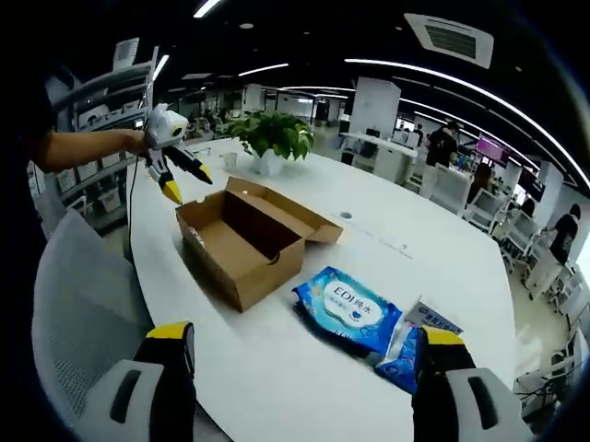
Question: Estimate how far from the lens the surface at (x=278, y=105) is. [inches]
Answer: It's about 209.8 in away.

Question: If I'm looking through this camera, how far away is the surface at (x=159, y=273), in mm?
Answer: It's roughly 340 mm from the lens.

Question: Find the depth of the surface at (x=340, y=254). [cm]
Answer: It's 46.7 cm away.

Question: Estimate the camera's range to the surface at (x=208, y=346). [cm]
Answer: 24.8 cm.

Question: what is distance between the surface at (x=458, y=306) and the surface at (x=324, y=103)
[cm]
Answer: It's about 648.2 cm.

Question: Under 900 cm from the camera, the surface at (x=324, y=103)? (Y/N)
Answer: Y

